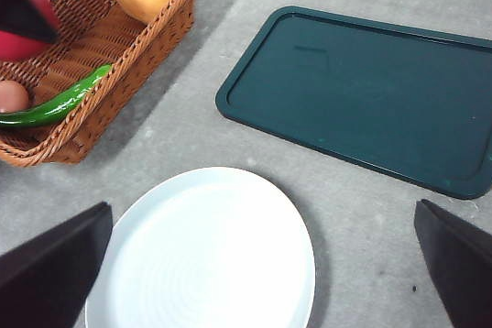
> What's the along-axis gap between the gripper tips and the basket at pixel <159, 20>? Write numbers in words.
Thirty-four centimetres
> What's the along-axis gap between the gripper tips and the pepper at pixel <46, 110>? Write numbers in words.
Thirty-one centimetres
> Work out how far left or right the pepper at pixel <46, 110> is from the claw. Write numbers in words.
Left twenty-three centimetres
